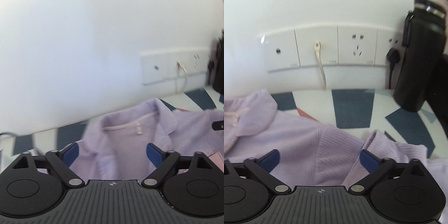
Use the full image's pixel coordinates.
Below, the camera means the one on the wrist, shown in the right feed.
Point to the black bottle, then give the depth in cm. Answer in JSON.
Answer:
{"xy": [419, 60], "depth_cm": 19.4}

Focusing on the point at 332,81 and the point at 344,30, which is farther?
the point at 332,81

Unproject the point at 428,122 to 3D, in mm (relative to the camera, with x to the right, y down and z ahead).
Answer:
(225, 20, 248)

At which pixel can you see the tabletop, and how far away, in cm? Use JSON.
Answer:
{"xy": [352, 108], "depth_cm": 27.1}

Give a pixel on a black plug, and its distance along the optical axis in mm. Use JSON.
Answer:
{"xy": [393, 57], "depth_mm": 260}

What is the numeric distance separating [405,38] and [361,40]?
0.097 meters

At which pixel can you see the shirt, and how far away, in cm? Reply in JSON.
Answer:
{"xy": [308, 143], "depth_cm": 17.7}

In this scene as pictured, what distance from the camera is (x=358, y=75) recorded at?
1.007 feet

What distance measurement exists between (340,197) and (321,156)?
0.420 ft

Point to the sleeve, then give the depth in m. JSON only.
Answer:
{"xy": [391, 148], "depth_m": 0.171}

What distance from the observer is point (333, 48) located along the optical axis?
25.5cm

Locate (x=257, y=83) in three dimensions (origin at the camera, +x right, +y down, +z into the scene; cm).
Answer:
(-21.0, -8.2, 29.3)

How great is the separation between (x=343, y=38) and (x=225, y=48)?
0.984 ft

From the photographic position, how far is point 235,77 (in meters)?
0.270

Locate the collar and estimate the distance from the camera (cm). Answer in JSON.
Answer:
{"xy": [245, 117], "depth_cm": 19.7}

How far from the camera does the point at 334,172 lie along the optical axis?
0.157 m

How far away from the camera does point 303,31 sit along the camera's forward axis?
22.2cm

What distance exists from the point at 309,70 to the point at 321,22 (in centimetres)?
11.7

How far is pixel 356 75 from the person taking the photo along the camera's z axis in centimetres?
30.6

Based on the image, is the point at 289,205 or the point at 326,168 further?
the point at 326,168

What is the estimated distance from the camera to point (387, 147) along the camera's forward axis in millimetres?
171

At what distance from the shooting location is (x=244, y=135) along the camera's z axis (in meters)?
0.184

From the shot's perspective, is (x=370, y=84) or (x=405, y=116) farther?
(x=370, y=84)
